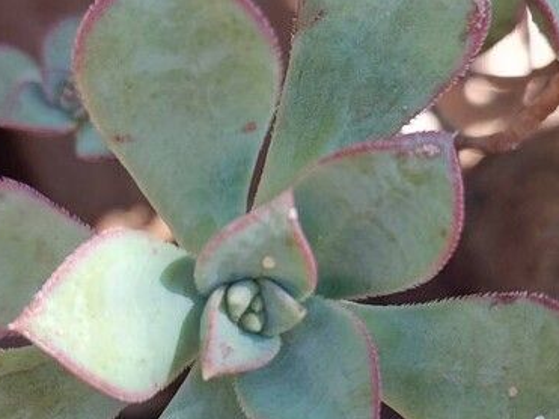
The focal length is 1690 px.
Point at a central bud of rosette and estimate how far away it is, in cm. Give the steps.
Pixel: (253, 287)
Endpoints: (223, 374), (287, 192)
Apparent size = sqrt((287 - 223)^2 + (374 - 192)^2) = 193 px
Physical size: about 2.3 cm
Distance from the camera = focal length * physical size / apparent size = 1690 * 2.3 / 193 = 20.1 cm
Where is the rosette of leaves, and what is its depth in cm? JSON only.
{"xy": [243, 303], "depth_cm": 20.3}
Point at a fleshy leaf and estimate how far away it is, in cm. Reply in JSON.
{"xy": [181, 89], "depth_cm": 20.8}
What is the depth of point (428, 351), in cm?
21.1
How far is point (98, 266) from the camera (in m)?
0.193
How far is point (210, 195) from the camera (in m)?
0.216
